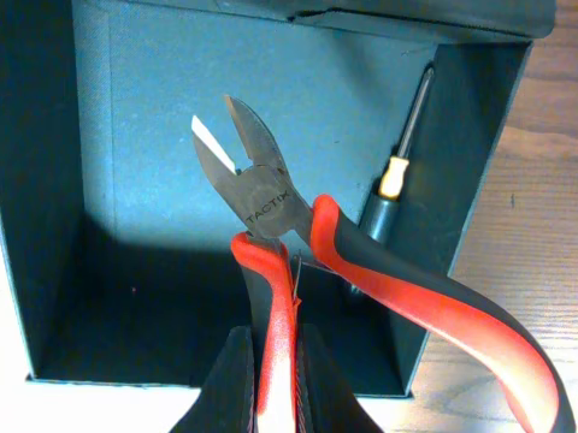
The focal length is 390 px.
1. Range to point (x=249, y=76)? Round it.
0.21 m.
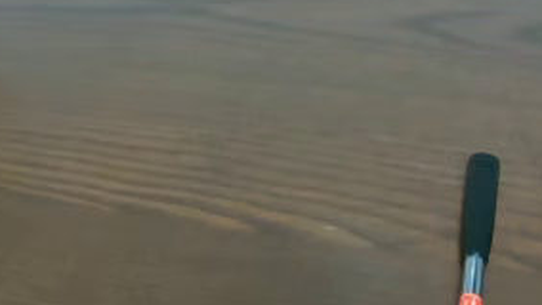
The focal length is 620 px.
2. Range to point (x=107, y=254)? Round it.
0.31 m.
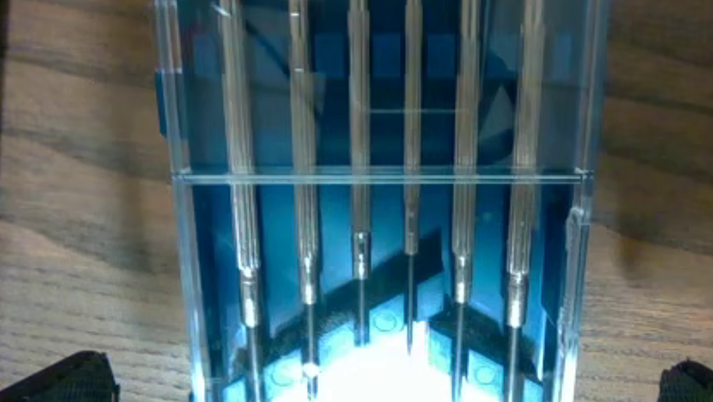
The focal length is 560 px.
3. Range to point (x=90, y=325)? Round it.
0.12 m.
